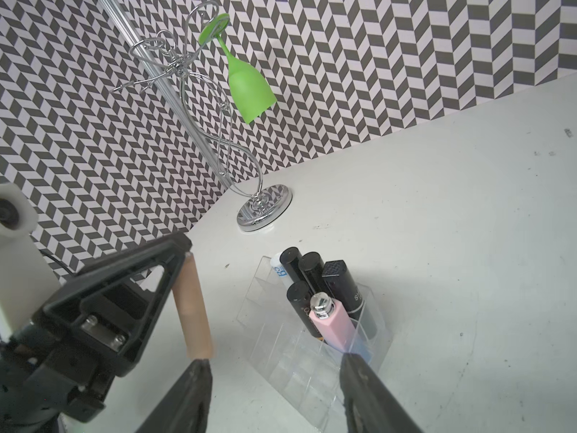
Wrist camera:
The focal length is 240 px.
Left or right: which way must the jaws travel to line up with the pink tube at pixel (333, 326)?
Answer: Right for the pink tube at pixel (333, 326).
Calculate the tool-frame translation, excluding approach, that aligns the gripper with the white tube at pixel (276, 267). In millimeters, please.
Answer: Aligning the claw with the white tube at pixel (276, 267) in gripper coordinates takes 13 millimeters right and 53 millimeters down.
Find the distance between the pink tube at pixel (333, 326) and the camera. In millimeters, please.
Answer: I'd estimate 173 millimeters.
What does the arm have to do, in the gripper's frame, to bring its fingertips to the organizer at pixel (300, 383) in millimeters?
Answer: That's 37 millimeters right, 147 millimeters down and 87 millimeters forward.
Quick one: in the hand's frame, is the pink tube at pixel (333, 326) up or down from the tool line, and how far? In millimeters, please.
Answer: The up/down offset of the pink tube at pixel (333, 326) from the tool axis, in the tool frame, is 49 millimeters down.
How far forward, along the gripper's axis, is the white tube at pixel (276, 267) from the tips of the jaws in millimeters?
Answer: Approx. 135 millimeters.
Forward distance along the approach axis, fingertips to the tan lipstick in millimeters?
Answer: About 70 millimeters.
